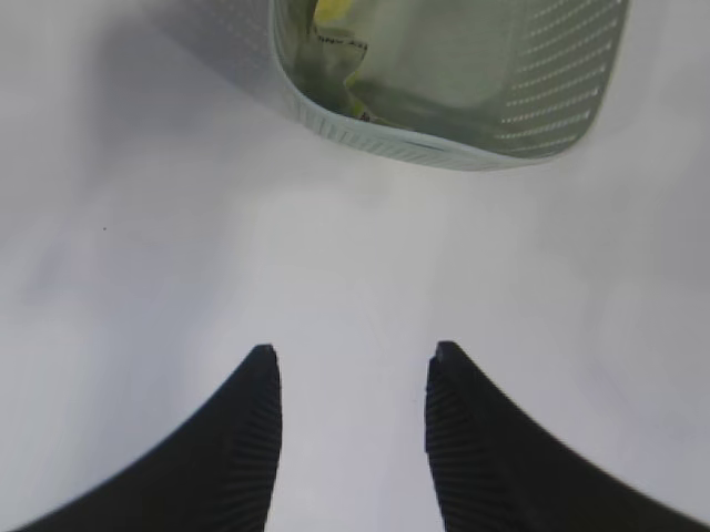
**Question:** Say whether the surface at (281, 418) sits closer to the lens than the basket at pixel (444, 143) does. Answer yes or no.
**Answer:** yes

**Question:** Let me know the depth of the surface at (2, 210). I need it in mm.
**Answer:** approx. 284 millimetres

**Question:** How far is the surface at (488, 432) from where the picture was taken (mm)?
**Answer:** approx. 82 millimetres

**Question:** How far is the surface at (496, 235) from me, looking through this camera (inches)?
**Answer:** approx. 12.9 inches

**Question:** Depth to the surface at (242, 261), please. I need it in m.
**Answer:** approx. 0.302 metres

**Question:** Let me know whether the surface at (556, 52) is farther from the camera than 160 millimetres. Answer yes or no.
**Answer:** yes

